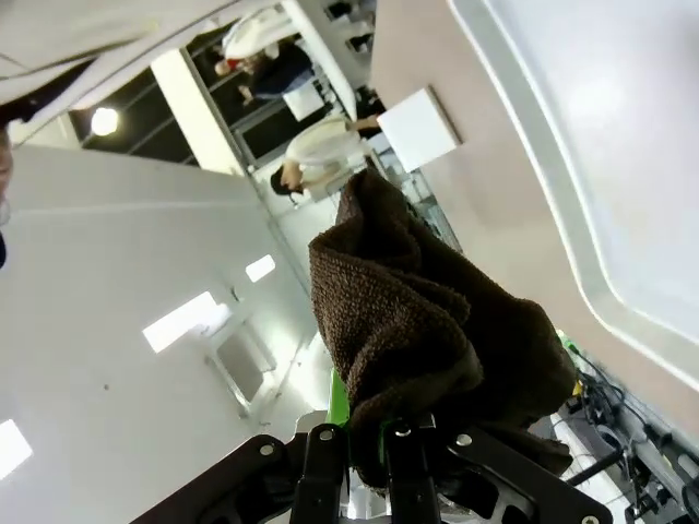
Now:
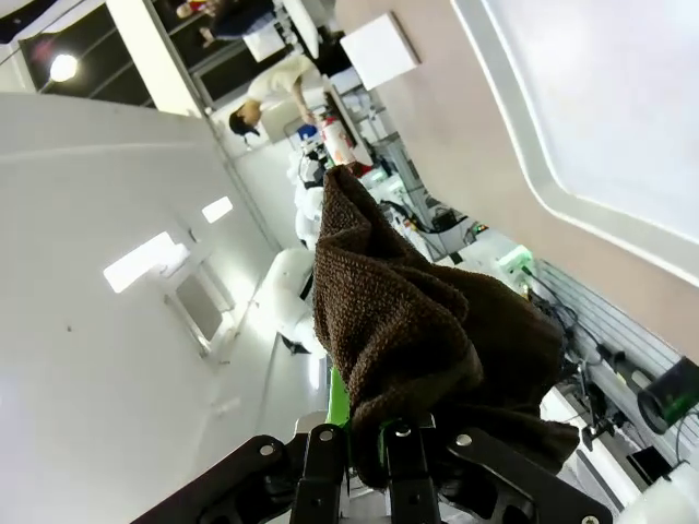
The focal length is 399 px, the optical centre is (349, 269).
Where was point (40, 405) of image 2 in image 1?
[73, 460]
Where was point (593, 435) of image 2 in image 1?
[636, 515]
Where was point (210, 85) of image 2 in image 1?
[251, 143]
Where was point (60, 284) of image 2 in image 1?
[98, 341]
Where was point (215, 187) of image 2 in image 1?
[258, 245]
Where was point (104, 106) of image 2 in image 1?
[146, 163]
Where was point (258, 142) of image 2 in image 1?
[301, 200]
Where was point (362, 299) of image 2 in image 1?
moved
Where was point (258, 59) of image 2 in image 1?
[298, 117]
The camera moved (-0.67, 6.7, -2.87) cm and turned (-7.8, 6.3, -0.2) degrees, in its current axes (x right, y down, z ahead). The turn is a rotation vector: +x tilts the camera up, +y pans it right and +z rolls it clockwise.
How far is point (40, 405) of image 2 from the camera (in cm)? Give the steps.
Same point in image 1: (73, 460)
Lens distortion: too large to triangulate
Depth ~ 137.8 cm
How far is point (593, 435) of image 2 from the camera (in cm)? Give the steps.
Same point in image 1: (636, 515)
Lens distortion: too large to triangulate
Depth ~ 72.6 cm
